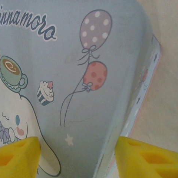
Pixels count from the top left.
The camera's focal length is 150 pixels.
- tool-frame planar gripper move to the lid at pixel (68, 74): 0.5 cm left / 4.5 cm up
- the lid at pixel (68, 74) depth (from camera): 8.0 cm
